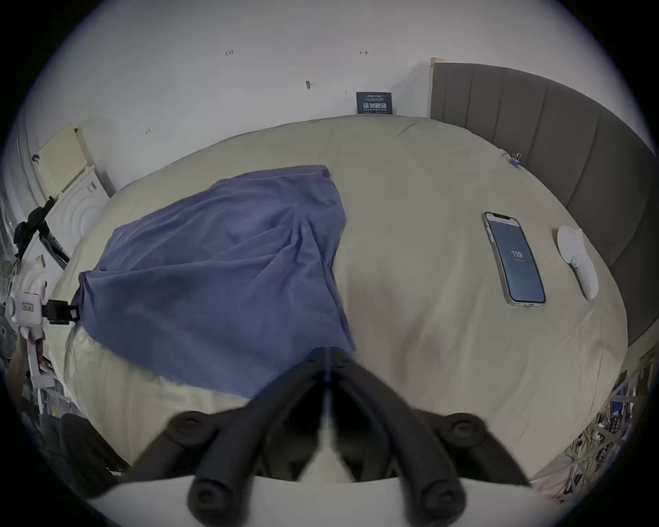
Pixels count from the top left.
### For the log: distance between pixel (305, 95) and pixel (365, 230)?
A: 347 cm
B: 90 cm
C: 176 cm
B

### How far from pixel (367, 352) is pixel (449, 116)?
A: 46 cm
B: 88 cm
B

### Find the distance between pixel (258, 324) and pixel (360, 351).
A: 2 cm
B: 9 cm
C: 4 cm
D: 19 cm
B

### Let me know the depth of pixel (449, 116).
A: 95 cm
B: 53 cm
C: 172 cm
B

